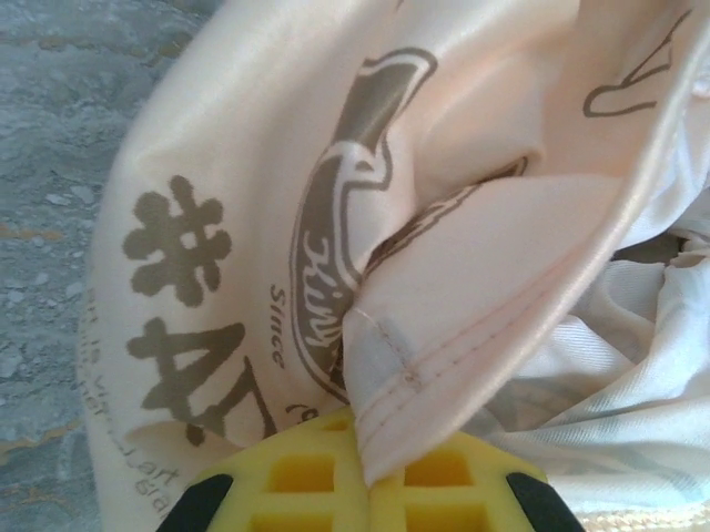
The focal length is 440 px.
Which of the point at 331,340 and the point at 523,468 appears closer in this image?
the point at 523,468

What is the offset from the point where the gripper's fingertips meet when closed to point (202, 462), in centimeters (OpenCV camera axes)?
(-3.6, 0.8, 0.1)

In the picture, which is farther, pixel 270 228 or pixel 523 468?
pixel 270 228

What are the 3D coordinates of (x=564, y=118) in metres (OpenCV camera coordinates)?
(0.047, -0.034, 0.099)

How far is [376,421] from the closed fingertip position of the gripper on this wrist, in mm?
25

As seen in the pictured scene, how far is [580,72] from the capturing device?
10.0 centimetres

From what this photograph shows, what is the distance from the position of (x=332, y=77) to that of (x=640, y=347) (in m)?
0.095

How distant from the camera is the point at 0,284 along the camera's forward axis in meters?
0.102

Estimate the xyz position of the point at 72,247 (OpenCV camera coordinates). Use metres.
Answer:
(-0.071, -0.005, 0.107)

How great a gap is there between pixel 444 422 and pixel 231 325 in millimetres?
50

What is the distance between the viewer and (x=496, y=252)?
3.03 inches

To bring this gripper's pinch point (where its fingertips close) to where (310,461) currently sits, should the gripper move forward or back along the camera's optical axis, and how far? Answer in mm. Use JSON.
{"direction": "back", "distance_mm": 23}

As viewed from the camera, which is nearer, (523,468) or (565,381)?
(523,468)

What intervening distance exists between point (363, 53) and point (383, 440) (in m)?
0.073

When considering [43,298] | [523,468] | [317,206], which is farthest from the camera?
[43,298]

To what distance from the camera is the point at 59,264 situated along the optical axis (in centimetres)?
10.6

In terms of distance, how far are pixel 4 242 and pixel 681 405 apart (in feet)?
0.545

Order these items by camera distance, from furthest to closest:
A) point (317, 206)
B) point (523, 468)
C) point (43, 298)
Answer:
1. point (43, 298)
2. point (317, 206)
3. point (523, 468)

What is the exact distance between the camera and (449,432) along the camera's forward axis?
0.066 metres

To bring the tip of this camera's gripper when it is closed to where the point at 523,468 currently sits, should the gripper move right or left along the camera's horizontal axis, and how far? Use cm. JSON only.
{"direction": "right", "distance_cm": 2.3}

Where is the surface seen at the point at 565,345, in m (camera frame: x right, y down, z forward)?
(0.046, 0.018, 0.097)

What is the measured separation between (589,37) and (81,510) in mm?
168

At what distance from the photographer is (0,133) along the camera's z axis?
10.2cm

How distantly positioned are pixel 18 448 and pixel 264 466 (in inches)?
3.11

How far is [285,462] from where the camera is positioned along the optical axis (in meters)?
0.069

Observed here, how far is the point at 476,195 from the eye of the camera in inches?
3.39

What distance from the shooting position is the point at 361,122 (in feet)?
0.268
